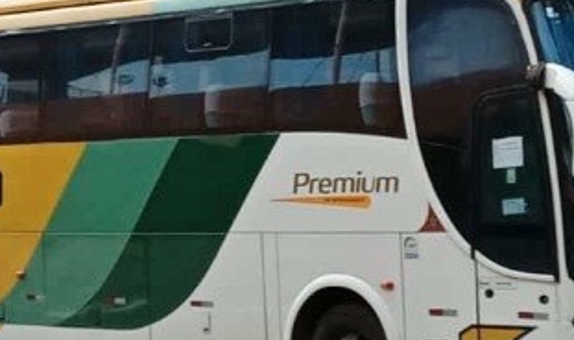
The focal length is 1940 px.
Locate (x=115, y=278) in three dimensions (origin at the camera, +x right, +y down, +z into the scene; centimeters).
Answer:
(-148, 93, 1666)

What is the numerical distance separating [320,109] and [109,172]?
2587 millimetres

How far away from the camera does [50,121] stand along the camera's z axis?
56.4 feet

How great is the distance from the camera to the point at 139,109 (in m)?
16.3

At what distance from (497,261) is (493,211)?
35 cm

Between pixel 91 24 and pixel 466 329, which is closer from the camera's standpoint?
pixel 466 329

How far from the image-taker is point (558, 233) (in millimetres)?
13013

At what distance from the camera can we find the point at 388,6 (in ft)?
47.0

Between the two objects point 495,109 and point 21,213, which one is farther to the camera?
point 21,213

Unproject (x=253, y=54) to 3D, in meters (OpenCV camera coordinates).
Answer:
(-0.26, -0.92, 15.39)

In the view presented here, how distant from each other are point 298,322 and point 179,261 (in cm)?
146

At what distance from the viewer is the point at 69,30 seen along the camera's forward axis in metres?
17.2

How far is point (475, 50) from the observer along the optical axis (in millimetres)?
13689

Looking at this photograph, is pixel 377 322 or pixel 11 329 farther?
pixel 11 329

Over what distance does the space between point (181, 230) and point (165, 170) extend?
0.52 meters

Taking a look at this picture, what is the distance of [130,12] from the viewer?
16.6 metres

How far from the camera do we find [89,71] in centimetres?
1689

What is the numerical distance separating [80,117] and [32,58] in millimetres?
939

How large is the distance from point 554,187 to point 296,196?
2.63 metres

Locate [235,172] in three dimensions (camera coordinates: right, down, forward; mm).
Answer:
(-414, 22, 15514)

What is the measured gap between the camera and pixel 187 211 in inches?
629
